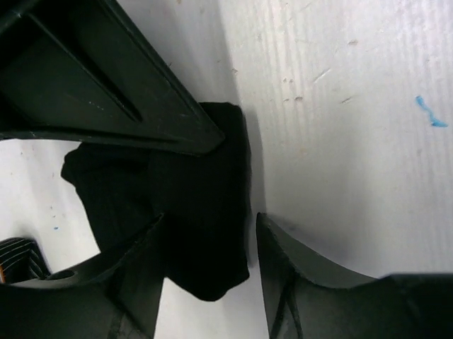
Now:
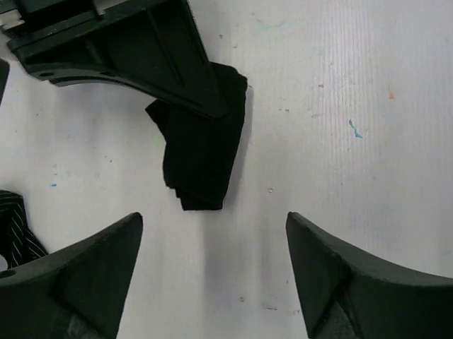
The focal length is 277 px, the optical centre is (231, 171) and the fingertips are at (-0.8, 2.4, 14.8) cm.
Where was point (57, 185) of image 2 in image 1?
[59, 228]
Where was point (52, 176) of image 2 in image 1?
[52, 219]
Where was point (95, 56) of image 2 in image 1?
out of view
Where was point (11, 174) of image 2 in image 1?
[20, 218]
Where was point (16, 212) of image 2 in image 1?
[32, 259]
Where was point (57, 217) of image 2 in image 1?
[68, 261]
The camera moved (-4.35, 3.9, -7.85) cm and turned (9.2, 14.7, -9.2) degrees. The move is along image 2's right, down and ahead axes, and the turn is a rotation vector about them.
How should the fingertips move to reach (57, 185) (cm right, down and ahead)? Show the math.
In image 1: (59, 228)
Lens distortion: small
Without the rotation = (59, 228) rotated by (-9.2, -14.7, 9.2) degrees = (-88, 253)
Disparity in x = -88 - 57 = -145 px
Pixels from centre = -88 - 231 = -319 px
Depth = (focal length × move right - pixels from centre × move ahead) / disparity = (277 × (-4.35) - (-319) × (-7.85)) / (-145) = (-1204.95 - 2504.15) / (-145) = -3709.1 / (-145) = 25.6 cm
Right of the camera ≈ -16.3 cm
Down from the camera ≈ 1.3 cm
Offset = (right, down, depth) - fingertips = (-16.3, 1.3, 25.6) - (-0.8, 2.4, 14.8) = (-15.5, -1.1, 10.8) cm
Between the fingers? no
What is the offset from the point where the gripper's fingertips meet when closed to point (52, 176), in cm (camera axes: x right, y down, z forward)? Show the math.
In image 1: (52, 219)
Lens distortion: small
Without the rotation = (52, 219) rotated by (-9.2, -14.7, 9.2) degrees = (-95, 240)
Disparity in x = -95 - 52 = -147 px
Pixels from centre = -95 - 231 = -326 px
Depth = (focal length × move right - pixels from centre × move ahead) / disparity = (277 × (-4.35) - (-326) × (-7.85)) / (-147) = (-1204.95 - 2559.1) / (-147) = -3764.05 / (-147) = 25.6 cm
Right of the camera ≈ -16.7 cm
Down from the camera ≈ 0.5 cm
Offset = (right, down, depth) - fingertips = (-16.7, 0.5, 25.6) - (-0.8, 2.4, 14.8) = (-15.9, -1.9, 10.8) cm
Between the fingers? no
